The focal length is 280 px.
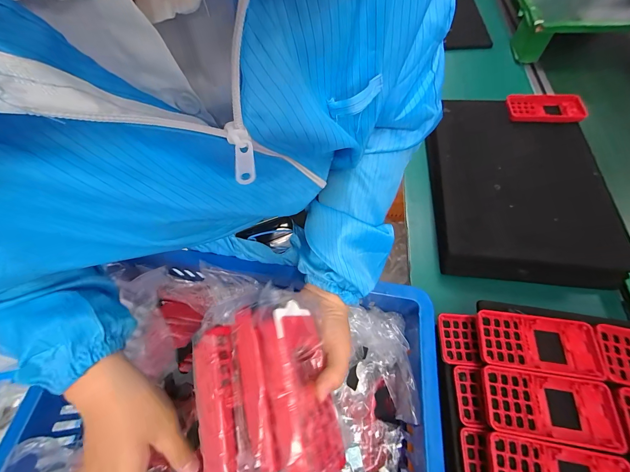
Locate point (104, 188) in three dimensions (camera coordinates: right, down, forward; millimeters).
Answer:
(-123, -28, 162)

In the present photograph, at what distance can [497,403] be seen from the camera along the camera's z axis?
1.001ft

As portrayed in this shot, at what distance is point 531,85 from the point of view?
25.66 inches

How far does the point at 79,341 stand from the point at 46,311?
0.037 metres

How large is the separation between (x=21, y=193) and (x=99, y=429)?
0.212m

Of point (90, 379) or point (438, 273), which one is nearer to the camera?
point (90, 379)

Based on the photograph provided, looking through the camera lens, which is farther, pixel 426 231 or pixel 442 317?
pixel 426 231

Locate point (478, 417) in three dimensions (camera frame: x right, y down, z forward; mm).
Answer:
(190, 210, 322)

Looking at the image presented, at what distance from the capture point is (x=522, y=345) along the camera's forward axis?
12.97 inches

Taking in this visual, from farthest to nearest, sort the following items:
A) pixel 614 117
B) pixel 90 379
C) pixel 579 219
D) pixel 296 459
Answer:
pixel 614 117 > pixel 579 219 > pixel 90 379 > pixel 296 459

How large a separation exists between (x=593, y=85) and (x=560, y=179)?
1.314 ft

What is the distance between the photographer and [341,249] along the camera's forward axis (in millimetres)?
286

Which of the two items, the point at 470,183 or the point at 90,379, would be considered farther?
the point at 470,183

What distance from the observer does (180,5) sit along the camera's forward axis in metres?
0.109

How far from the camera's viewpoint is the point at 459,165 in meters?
0.467

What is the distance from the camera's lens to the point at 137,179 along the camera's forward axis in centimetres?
16.9

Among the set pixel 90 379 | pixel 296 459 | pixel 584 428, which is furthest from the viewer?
pixel 584 428

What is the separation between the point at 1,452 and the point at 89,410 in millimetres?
172

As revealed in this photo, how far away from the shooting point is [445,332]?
0.374 meters

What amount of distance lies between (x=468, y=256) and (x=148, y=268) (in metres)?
0.482

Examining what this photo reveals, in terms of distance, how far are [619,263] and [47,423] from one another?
777mm

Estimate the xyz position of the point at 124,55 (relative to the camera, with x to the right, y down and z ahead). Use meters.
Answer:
(-0.085, -0.081, 0.124)

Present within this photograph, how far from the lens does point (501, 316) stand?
34.6cm
